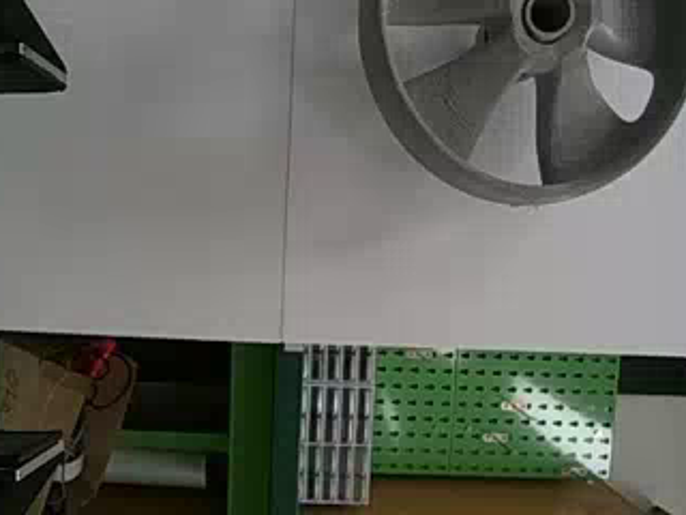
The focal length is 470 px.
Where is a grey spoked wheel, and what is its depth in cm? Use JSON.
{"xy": [539, 37], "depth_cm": 35.4}
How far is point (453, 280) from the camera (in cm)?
48.2
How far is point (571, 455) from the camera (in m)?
1.381
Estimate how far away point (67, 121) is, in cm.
47.1
